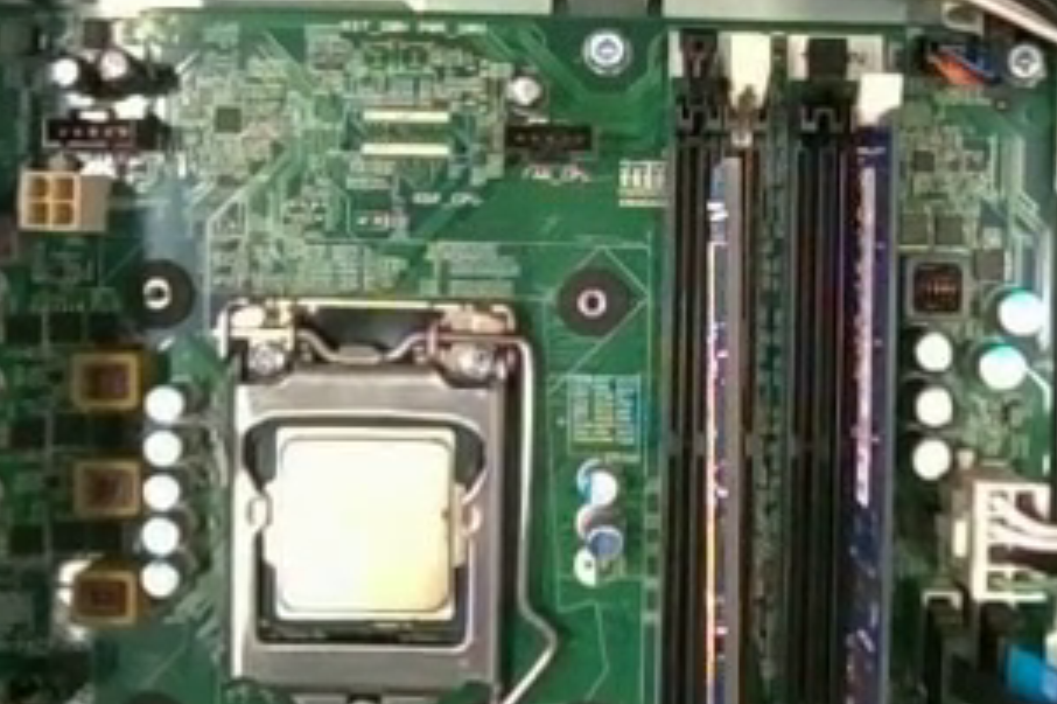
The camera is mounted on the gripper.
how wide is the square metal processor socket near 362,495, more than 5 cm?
no
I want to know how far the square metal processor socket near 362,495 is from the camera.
Around 23.4 cm.
